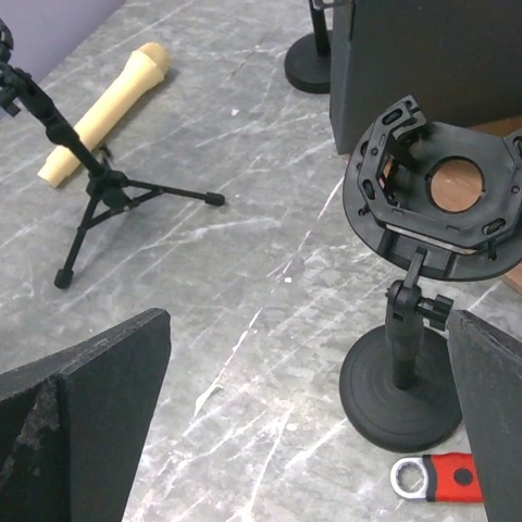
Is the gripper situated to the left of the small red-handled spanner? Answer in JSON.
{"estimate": true}
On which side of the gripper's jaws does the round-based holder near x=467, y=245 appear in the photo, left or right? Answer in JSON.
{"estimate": "right"}
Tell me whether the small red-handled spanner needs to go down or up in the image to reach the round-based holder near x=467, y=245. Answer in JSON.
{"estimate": "up"}
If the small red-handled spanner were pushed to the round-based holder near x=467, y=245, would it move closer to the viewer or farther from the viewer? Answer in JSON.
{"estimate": "closer"}
